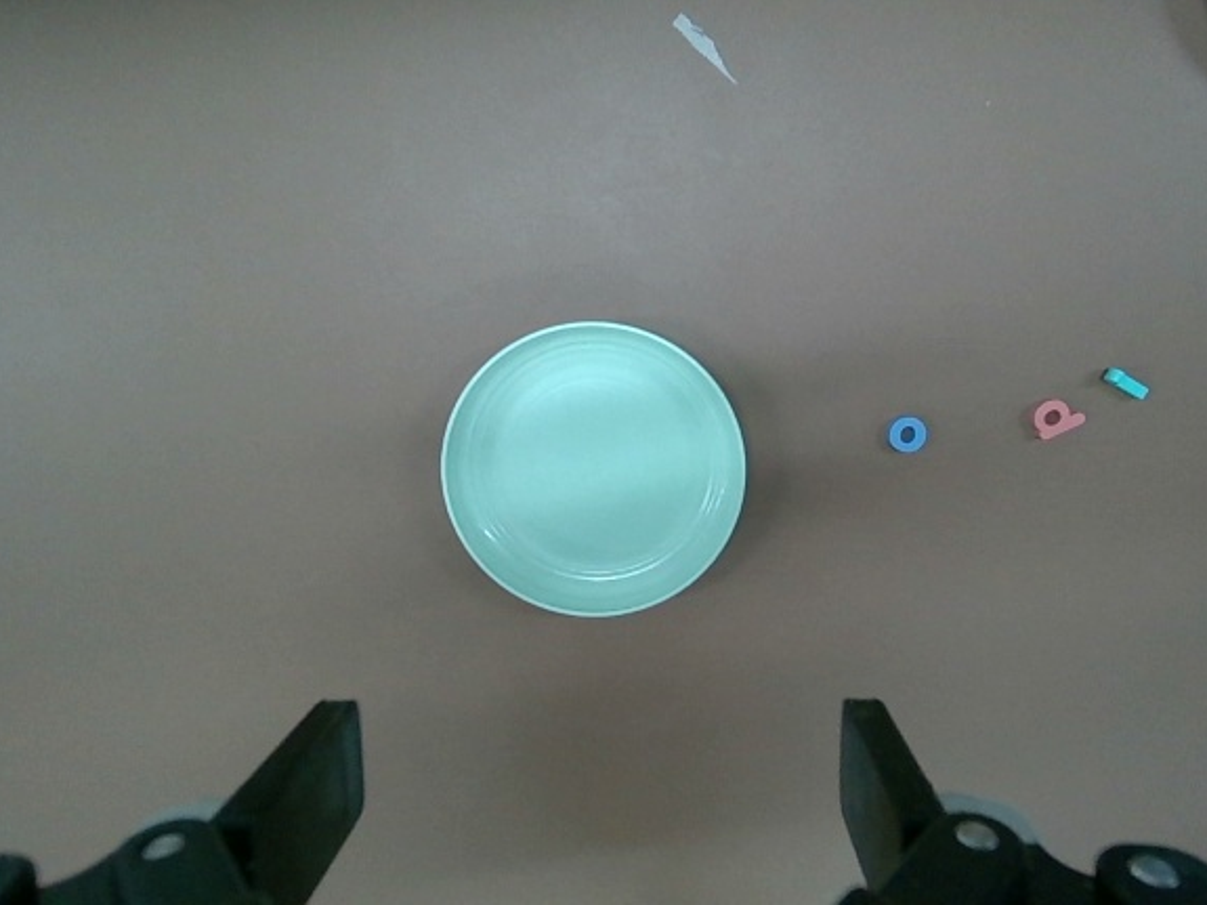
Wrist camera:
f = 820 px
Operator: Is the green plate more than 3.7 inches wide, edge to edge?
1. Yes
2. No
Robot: 1.
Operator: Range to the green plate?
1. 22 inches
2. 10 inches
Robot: 1.
